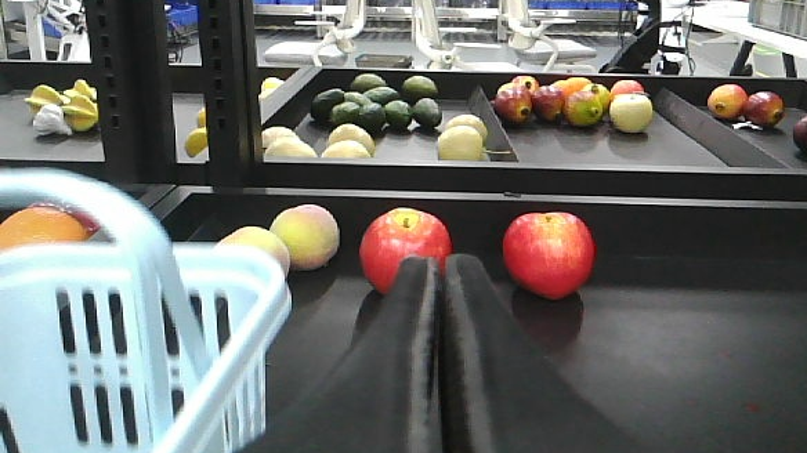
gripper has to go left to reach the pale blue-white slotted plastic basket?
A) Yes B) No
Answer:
A
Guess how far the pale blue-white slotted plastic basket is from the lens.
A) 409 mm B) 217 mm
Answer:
A
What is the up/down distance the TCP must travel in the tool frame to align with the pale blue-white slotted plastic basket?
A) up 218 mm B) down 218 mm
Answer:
B
